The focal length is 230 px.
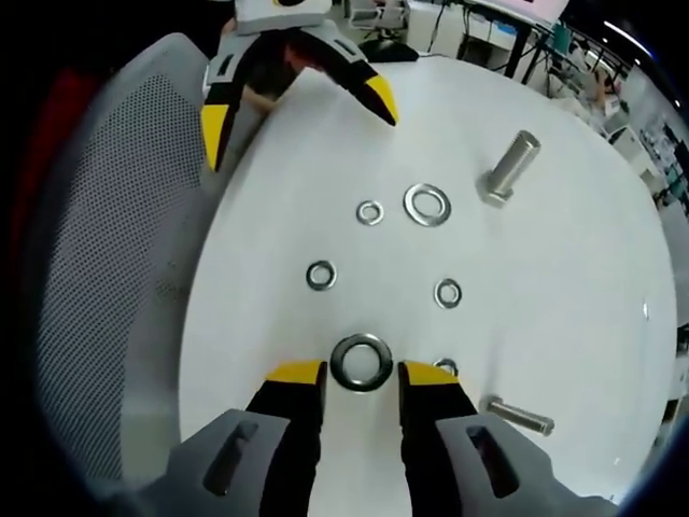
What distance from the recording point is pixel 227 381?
0.120 meters

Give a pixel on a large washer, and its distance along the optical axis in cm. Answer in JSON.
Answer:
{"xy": [363, 361], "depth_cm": 12.5}

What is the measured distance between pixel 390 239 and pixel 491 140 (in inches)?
6.82

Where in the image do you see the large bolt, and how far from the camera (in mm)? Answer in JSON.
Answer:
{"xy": [508, 166], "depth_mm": 123}

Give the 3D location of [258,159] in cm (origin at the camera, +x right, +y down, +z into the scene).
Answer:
(-8.4, -9.2, 17.9)

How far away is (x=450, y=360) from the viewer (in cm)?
12.3

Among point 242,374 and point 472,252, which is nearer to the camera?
point 242,374

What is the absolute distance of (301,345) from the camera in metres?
0.129

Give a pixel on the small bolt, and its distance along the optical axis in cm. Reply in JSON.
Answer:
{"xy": [519, 414], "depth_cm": 7.3}

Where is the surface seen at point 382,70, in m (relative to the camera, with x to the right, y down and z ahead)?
(0.044, -0.273, 0.237)

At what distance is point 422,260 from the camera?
5.67 inches

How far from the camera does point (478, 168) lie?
0.171 m

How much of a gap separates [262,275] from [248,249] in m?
0.023

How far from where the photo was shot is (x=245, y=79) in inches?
4.71

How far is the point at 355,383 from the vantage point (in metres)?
0.120

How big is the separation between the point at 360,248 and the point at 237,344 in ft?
0.338

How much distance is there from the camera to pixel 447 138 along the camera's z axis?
183mm

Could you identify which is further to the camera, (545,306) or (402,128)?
(402,128)

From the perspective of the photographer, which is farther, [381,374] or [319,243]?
[319,243]

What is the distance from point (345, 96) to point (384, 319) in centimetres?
23.7
